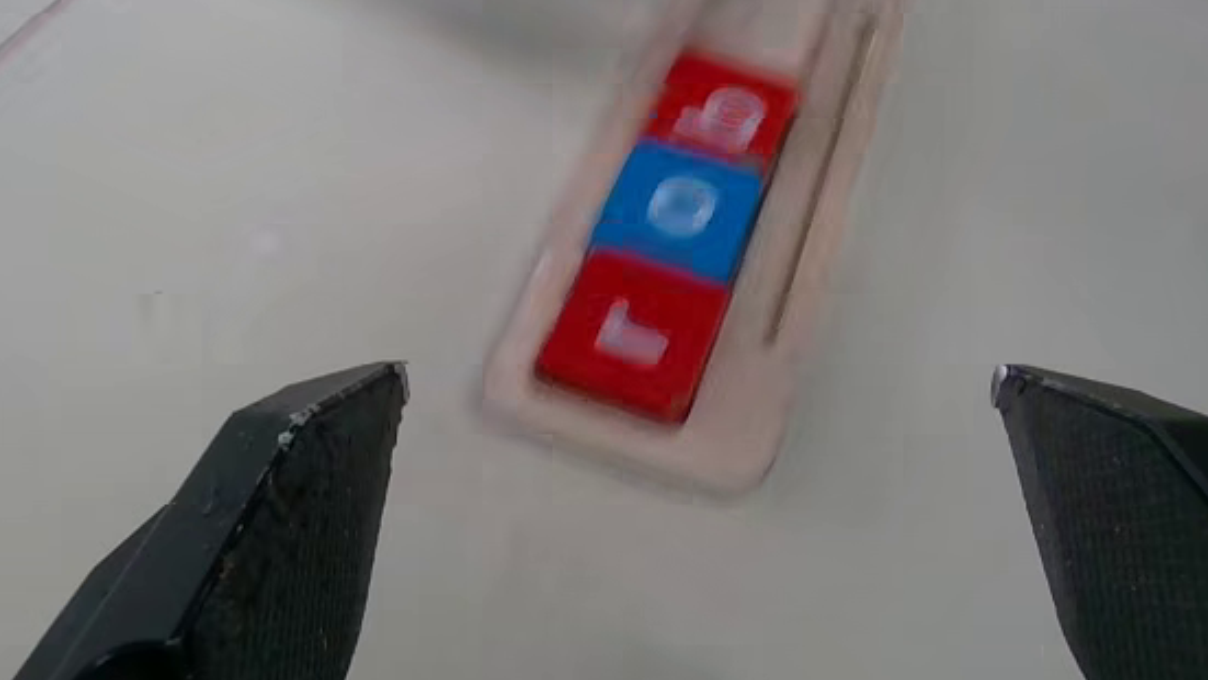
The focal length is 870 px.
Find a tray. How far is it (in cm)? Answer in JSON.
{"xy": [796, 330], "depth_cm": 18.2}
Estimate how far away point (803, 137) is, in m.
0.21
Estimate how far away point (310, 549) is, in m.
0.07
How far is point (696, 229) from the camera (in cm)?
18.7
